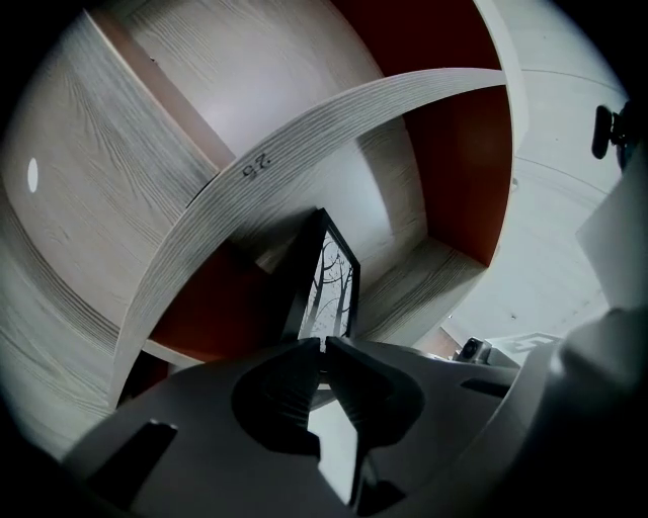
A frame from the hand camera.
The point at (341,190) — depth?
6.8 in
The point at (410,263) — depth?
10.5 in
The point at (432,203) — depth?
8.5 in
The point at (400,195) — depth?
8.1 in
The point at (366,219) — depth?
8.0 in
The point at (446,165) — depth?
5.8 in
